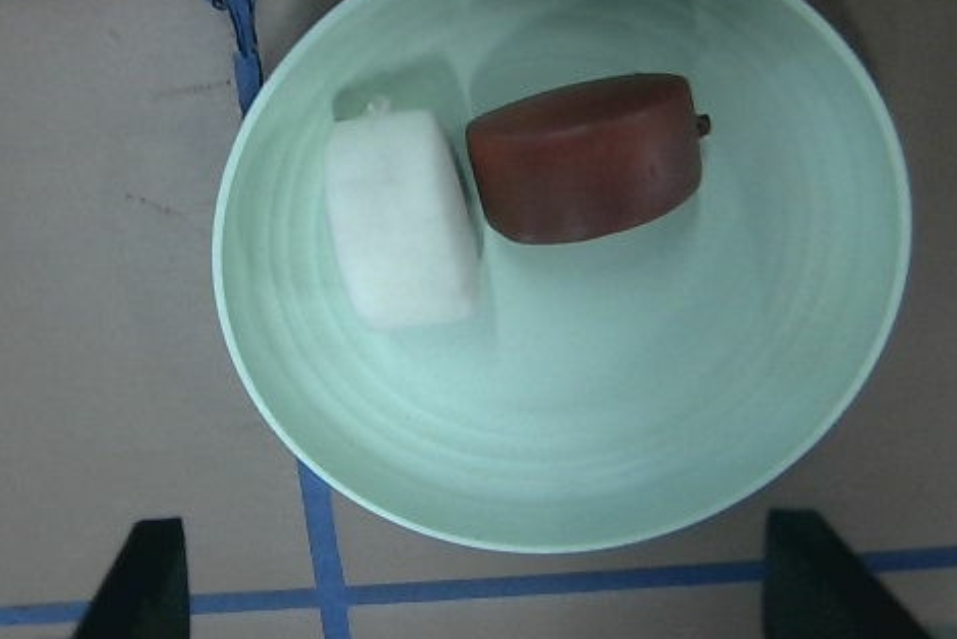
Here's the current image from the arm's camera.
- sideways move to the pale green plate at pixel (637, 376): 0.066m to the right
